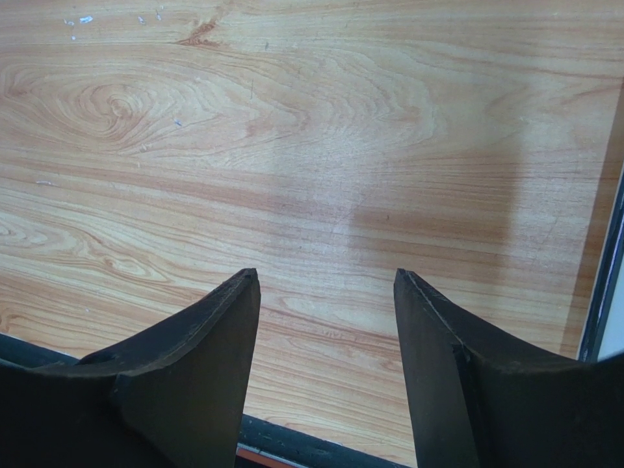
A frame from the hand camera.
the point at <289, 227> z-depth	21 cm
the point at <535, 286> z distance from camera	17 cm
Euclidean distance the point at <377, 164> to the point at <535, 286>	8 cm
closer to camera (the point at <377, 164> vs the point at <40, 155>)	The point at <377, 164>
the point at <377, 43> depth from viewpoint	18 cm
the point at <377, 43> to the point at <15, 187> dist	25 cm
